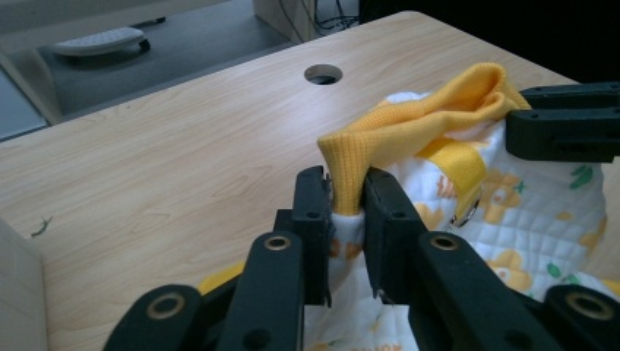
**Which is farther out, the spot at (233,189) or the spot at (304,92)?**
the spot at (304,92)

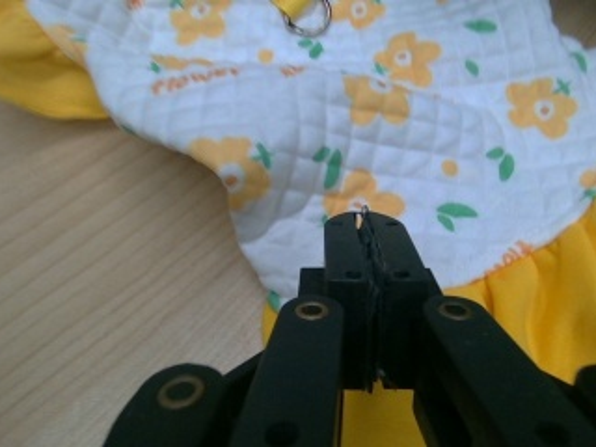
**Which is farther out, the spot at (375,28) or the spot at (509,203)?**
the spot at (375,28)

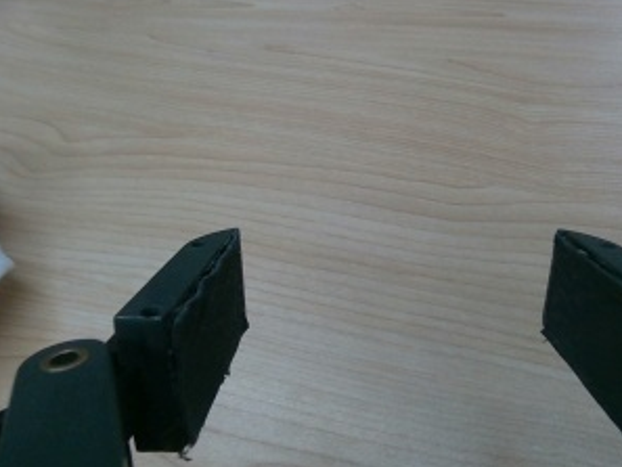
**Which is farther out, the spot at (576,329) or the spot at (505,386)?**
the spot at (505,386)

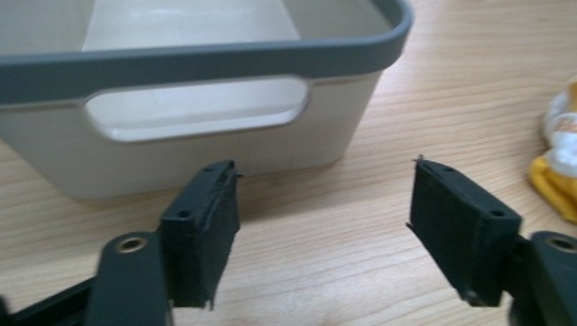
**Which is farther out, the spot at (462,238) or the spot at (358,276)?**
the spot at (358,276)

